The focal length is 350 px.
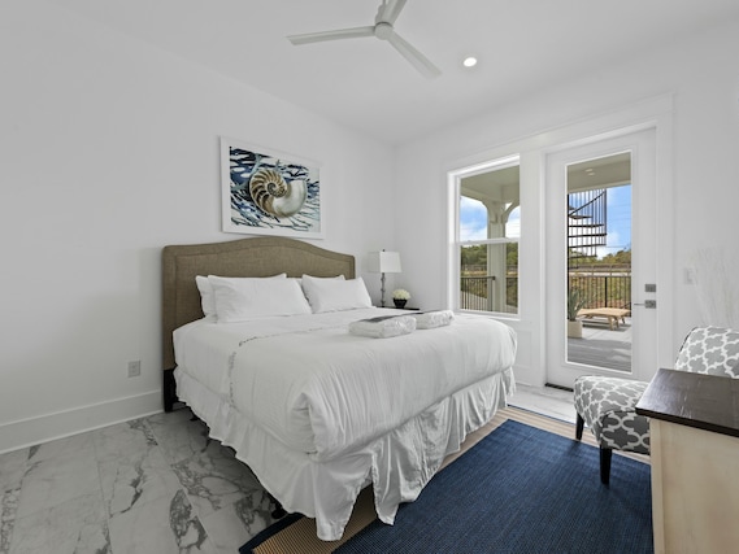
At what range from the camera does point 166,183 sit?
2.86 meters

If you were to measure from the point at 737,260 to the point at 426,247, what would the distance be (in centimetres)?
268

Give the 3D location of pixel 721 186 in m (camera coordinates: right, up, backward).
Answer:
(2.38, 0.61, -2.27)

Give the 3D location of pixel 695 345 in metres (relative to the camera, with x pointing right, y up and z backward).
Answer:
(1.72, -0.36, -1.77)

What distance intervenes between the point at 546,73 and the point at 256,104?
102 inches

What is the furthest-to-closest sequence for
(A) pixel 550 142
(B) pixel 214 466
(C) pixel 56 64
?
1. (A) pixel 550 142
2. (C) pixel 56 64
3. (B) pixel 214 466

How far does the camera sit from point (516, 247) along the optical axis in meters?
3.53

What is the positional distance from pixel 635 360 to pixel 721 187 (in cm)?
139

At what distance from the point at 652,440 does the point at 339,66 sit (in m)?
3.15

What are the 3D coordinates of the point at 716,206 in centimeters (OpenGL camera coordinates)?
(237, 48, -229)

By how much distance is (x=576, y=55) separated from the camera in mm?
2689

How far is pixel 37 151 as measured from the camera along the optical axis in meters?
2.35

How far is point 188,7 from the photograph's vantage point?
234 cm

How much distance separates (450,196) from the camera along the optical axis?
4.05m

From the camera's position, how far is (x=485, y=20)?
235 cm

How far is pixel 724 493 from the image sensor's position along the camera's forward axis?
879 millimetres

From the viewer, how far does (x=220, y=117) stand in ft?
10.2

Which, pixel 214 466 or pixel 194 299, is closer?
pixel 214 466

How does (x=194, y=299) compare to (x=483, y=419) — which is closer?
(x=483, y=419)

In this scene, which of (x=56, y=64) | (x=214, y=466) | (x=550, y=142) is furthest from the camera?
(x=550, y=142)

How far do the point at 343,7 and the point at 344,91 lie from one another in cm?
106

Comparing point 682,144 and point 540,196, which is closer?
point 682,144

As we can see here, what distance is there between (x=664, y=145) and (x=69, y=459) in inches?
175
